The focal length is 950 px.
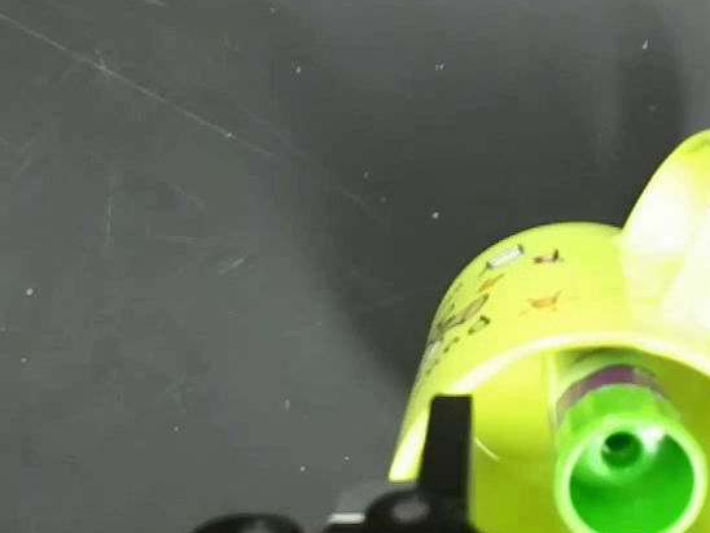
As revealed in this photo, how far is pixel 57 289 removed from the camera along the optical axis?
0.291 metres

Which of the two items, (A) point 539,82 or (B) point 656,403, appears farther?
(A) point 539,82

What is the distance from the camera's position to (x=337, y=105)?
0.864ft

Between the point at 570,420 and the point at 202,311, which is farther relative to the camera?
the point at 202,311

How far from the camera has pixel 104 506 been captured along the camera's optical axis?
0.310m

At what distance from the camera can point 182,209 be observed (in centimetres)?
27.8

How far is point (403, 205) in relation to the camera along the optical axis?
0.268 metres

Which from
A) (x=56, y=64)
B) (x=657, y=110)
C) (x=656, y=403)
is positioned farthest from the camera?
(x=56, y=64)

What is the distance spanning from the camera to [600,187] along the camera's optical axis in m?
0.258

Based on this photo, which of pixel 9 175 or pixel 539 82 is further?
pixel 9 175

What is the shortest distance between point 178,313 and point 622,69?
143 millimetres

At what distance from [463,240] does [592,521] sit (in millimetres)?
103

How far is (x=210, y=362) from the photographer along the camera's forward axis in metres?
0.290

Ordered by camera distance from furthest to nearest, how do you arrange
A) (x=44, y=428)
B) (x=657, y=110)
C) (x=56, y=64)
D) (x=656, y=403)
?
(x=44, y=428)
(x=56, y=64)
(x=657, y=110)
(x=656, y=403)

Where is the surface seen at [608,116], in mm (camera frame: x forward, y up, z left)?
(252, 41, -68)

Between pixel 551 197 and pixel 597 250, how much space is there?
0.035 metres

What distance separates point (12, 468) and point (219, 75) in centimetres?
14.0

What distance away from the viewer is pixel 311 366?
0.937ft

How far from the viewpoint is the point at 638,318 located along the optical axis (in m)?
0.178

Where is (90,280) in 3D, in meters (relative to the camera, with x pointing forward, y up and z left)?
(0.289, -0.005, 0.075)

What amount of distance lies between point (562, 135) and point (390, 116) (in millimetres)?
47

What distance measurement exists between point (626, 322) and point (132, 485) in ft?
0.609

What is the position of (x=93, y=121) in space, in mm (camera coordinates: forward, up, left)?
(276, 39, 69)
